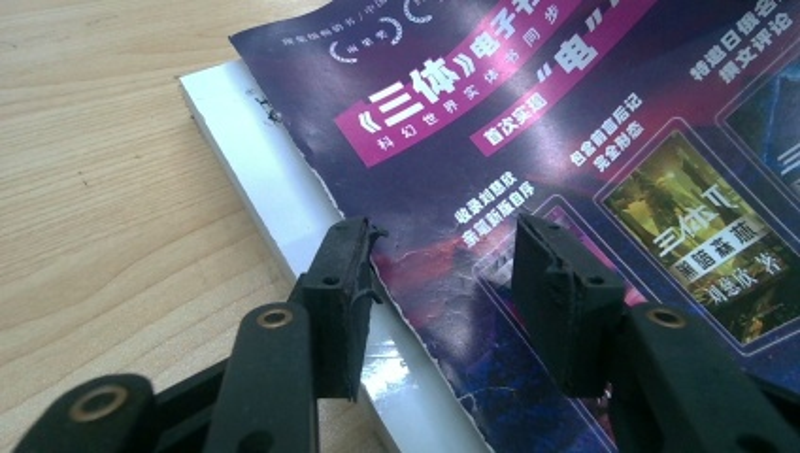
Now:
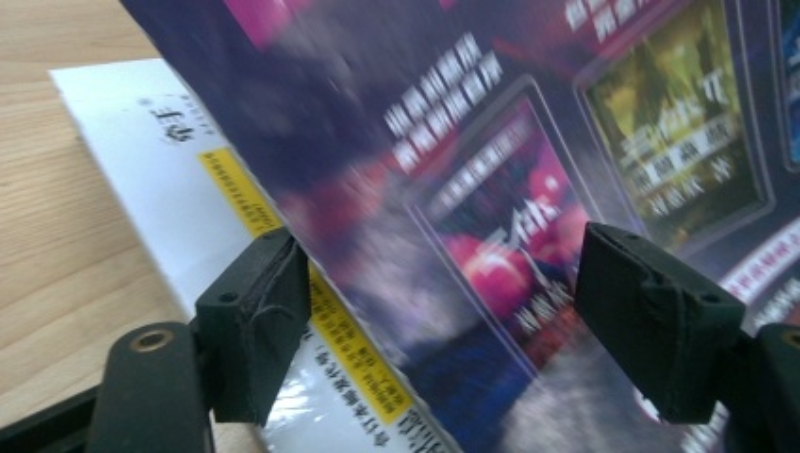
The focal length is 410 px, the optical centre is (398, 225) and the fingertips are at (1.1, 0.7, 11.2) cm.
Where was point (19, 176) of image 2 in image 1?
[148, 150]
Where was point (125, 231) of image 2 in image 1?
[232, 197]
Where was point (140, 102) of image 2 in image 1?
[247, 92]
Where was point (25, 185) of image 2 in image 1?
[153, 158]
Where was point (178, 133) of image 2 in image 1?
[276, 116]
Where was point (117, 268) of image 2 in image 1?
[227, 229]
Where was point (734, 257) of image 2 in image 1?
out of view
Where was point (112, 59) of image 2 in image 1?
[216, 50]
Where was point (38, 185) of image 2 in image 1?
[163, 158]
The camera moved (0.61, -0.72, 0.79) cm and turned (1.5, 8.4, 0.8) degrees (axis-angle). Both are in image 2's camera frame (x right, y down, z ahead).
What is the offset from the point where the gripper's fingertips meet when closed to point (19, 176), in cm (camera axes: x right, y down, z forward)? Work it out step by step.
Match in image 1: (148, 150)
Lens distortion: small
Without the rotation = (148, 150) rotated by (-1.5, -8.4, -0.8) degrees = (57, 158)
Shift in x = 57 - 19 = 38 px
Pixels from centre = 57 - 398 = -341 px
Depth = (focal length * move right - pixels from centre * move ahead) / shift = (410 * 0.61 - (-341) * 0.79) / 38 = (250.1 - (-269.39)) / 38 = 519.49 / 38 = 13.7 cm
Right of the camera = (x - centre x) * depth / focal length = (19 - 398) * 13.7 / 410 = -12.7 cm
Down from the camera = (y - centre y) * depth / focal length = (176 - 225) * 13.7 / 410 = -1.6 cm
From the fingertips = (right, down, depth) - fingertips = (-12.7, -1.6, 13.7) - (1.1, 0.7, 11.2) = (-13.8, -2.3, 2.5) cm
Between the fingers? no
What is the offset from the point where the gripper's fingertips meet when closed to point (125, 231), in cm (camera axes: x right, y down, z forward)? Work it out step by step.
Match in image 1: (232, 197)
Lens distortion: small
Without the rotation = (232, 197) rotated by (-1.5, -8.4, -0.8) degrees = (157, 209)
Shift in x = 157 - 125 = 32 px
Pixels from centre = 157 - 398 = -241 px
Depth = (focal length * move right - pixels from centre * move ahead) / shift = (410 * 0.61 - (-241) * 0.79) / 32 = (250.1 - (-190.39)) / 32 = 440.49 / 32 = 13.8 cm
Right of the camera = (x - centre x) * depth / focal length = (125 - 398) * 13.8 / 410 = -9.2 cm
Down from the camera = (y - centre y) * depth / focal length = (231 - 225) * 13.8 / 410 = 0.2 cm
From the fingertips = (right, down, depth) - fingertips = (-9.2, 0.2, 13.8) - (1.1, 0.7, 11.2) = (-10.3, -0.5, 2.6) cm
Between the fingers? no
